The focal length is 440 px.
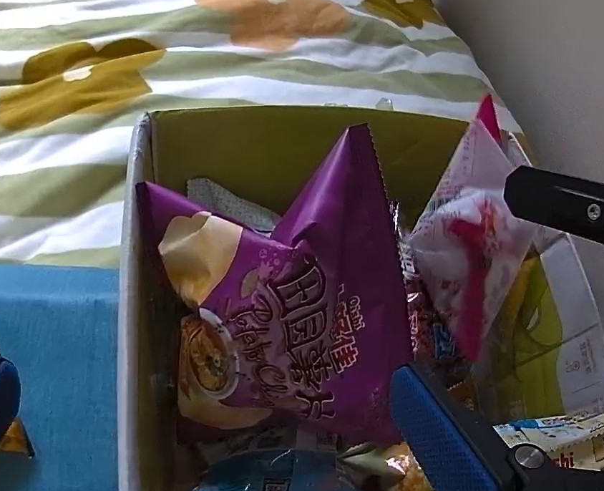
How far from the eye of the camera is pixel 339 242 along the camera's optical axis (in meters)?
0.159

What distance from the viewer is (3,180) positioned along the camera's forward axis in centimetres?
49.1

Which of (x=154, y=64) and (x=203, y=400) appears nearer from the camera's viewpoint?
(x=203, y=400)

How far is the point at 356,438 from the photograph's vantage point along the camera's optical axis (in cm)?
19.0

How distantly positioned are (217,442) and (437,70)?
32.30 inches

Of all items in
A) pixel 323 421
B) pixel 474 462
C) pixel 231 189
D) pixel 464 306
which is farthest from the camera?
pixel 231 189

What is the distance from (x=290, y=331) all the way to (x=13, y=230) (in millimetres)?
471

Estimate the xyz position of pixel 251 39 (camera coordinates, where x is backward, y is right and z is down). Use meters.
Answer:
(-0.744, -0.079, -0.377)

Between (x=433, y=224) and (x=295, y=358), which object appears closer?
(x=295, y=358)

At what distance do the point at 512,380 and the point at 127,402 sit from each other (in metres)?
0.252

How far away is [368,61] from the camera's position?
2.590 feet

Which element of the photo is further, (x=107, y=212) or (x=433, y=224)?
(x=107, y=212)

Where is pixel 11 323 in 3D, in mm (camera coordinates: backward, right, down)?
(-260, -202, 58)

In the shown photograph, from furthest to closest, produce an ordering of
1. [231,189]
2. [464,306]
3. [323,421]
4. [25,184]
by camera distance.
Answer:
[25,184], [231,189], [464,306], [323,421]

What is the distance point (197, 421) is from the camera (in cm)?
18.4

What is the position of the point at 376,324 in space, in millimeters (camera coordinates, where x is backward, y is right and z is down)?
(-171, 30, 31)

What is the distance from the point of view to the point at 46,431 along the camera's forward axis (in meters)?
0.231

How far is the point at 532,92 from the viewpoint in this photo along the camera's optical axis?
0.884 meters

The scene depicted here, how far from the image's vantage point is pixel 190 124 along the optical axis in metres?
0.222

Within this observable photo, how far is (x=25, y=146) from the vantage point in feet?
1.718

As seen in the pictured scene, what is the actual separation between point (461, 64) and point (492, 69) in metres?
0.233

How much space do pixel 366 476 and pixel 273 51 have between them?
0.713 m

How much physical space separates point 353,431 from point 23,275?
10.57 inches
